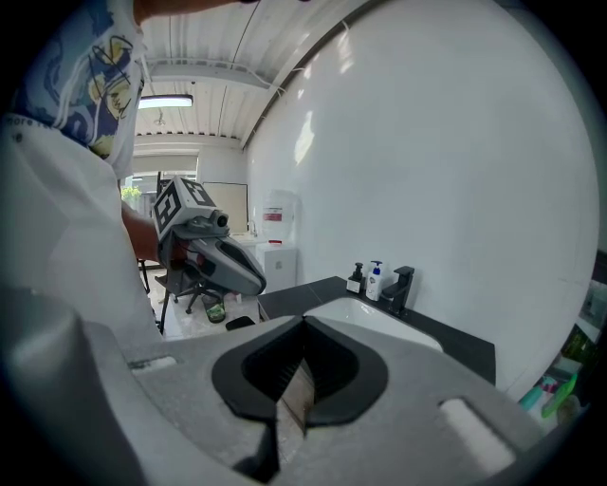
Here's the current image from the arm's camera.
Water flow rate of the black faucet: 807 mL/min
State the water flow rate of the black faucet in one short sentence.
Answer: The black faucet's water flow rate is 807 mL/min.
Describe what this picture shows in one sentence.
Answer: A fisheye view over a grey gripper with black jaws shows a person in a patterned top and white lower garment holding another grey device, beside a white wall and a sink with a black faucet and two pump bottles.
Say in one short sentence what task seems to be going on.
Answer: A person seems to be handling a pair of gripper devices near a sink, though the exact task isn't clear.
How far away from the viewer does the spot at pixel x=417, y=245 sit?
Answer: 45.1cm
